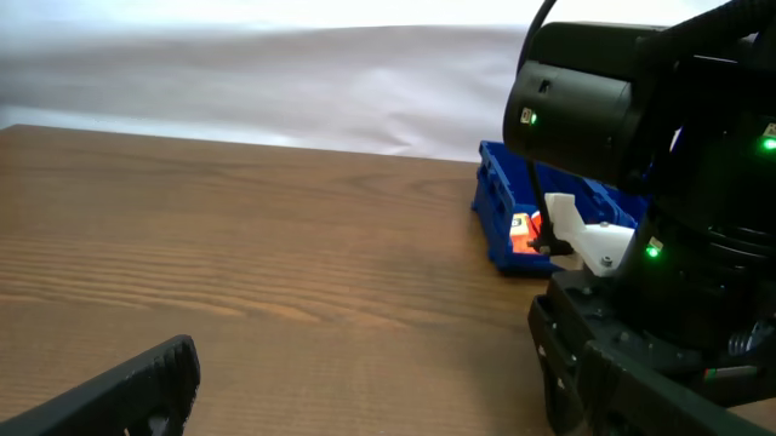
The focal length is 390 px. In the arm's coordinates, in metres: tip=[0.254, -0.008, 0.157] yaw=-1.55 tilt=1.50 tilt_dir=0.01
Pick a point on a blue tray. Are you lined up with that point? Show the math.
Blue tray: pixel (503, 207)
Spot straight below the gripper: below the picture
Offset right in the picture ≈ 0.113 m
Offset up in the picture ≈ 0.275 m
Picture right, in the arm's axes = (cos(yaw), sin(yaw)) = (cos(-1.55), sin(-1.55)) = (0.021, -1.000)
Picture up, in the arm's axes = (-sin(yaw), cos(yaw)) = (1.000, 0.021)
Move = offset right × picture right + offset up × picture up = 0.113 × (0.021, -1.000) + 0.275 × (1.000, 0.021) = (0.277, -0.107) m
New position = tip + move = (0.254, -0.008) + (0.277, -0.107) = (0.531, -0.115) m
Distance to move = √(0.277² + (-0.107)²) = 0.297 m
Lined up (within 0.02 m)? 0.297 ≥ 0.02, so no
